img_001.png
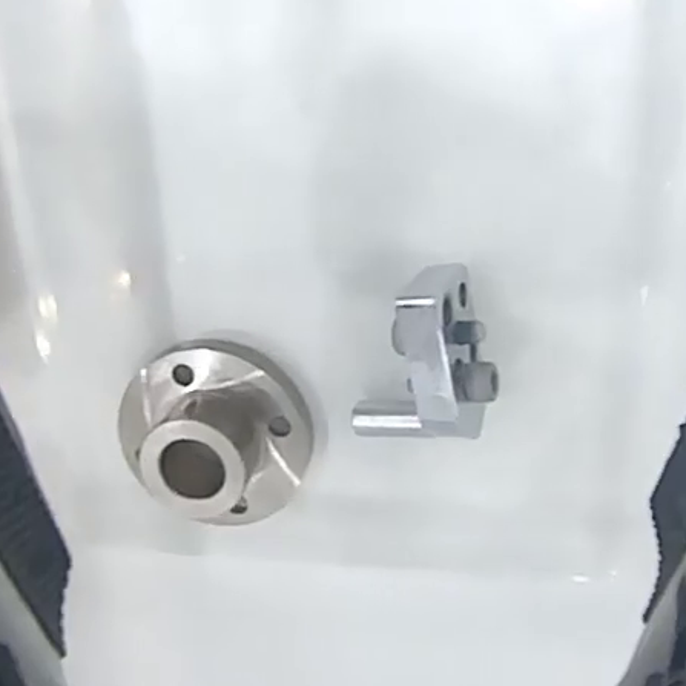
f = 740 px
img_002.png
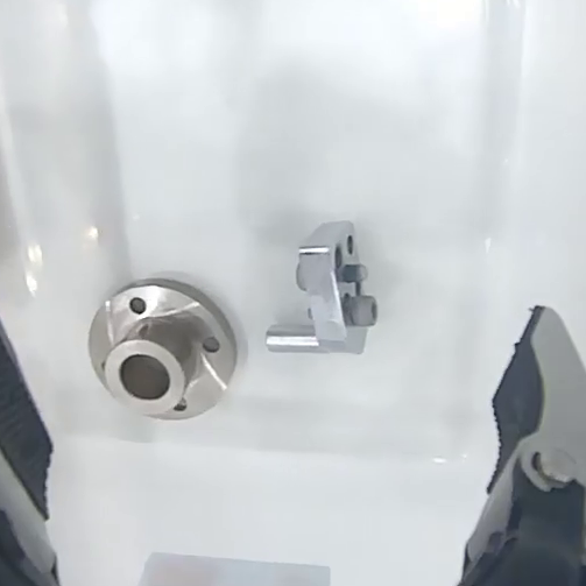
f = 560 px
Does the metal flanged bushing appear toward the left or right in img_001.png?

Left

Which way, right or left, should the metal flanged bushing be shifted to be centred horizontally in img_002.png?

Right

